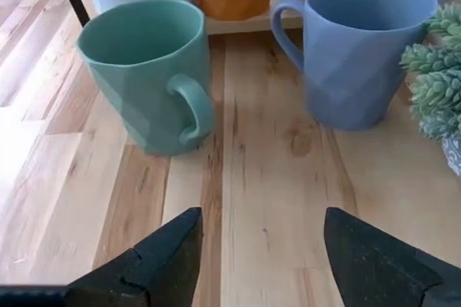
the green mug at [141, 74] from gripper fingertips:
0.140 meters
